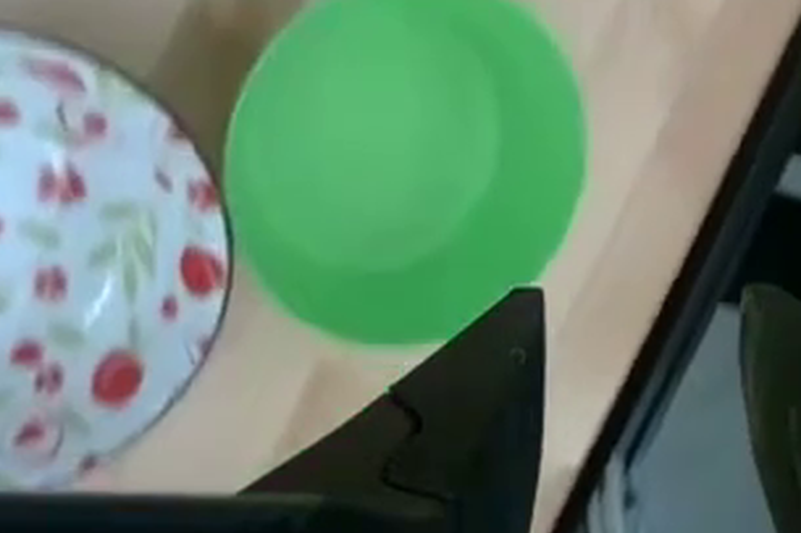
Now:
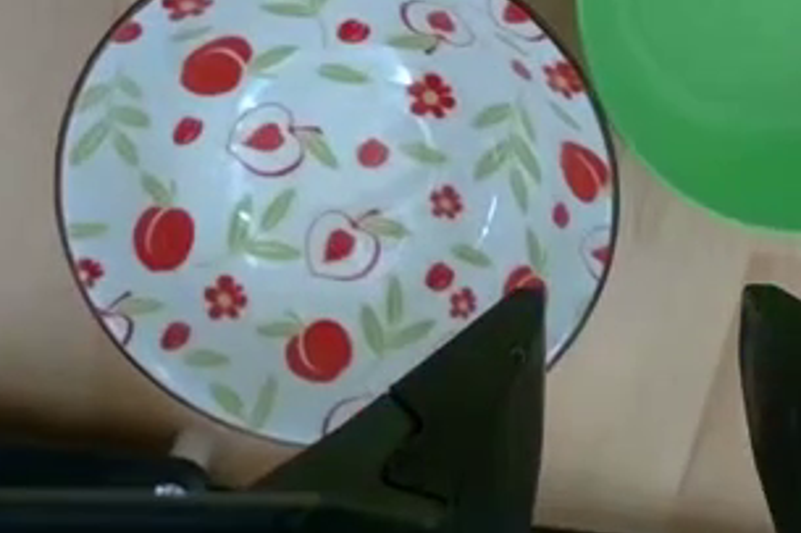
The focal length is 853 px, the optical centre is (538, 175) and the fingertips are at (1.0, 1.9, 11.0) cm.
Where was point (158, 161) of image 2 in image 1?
out of view
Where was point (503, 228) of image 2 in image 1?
[109, 313]
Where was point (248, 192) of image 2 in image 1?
out of view
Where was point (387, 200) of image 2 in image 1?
out of view
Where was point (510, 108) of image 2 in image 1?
[139, 209]
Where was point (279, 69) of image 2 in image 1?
out of view
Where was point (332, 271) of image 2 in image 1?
out of view
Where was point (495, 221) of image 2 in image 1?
[104, 306]
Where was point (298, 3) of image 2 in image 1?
out of view
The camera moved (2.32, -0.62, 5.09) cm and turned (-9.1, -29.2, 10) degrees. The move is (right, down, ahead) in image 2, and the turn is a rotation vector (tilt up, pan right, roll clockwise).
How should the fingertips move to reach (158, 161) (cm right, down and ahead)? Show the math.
In image 1: out of view, so can't triangulate
Depth by eye ≈ 19.0 cm
Right of the camera = (x - centre x) * depth / focal length = (158 - 538) * 19.0 / 853 = -8.5 cm
Down from the camera = (y - centre y) * depth / focal length = (161 - 175) * 19.0 / 853 = -0.3 cm
Offset = (right, down, depth) - fingertips = (-8.5, -0.3, 19.0) - (1.0, 1.9, 11.0) = (-9.5, -2.2, 8.0) cm
Between the fingers? no
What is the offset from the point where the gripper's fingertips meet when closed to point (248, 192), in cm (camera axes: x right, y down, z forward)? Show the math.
In image 1: out of view, so can't triangulate
Depth by eye ≈ 20.7 cm
Right of the camera = (x - centre x) * depth / focal length = (248 - 538) * 20.7 / 853 = -7.0 cm
Down from the camera = (y - centre y) * depth / focal length = (192 - 175) * 20.7 / 853 = 0.4 cm
Offset = (right, down, depth) - fingertips = (-7.0, 0.4, 20.7) - (1.0, 1.9, 11.0) = (-8.0, -1.5, 9.7) cm
Between the fingers? no
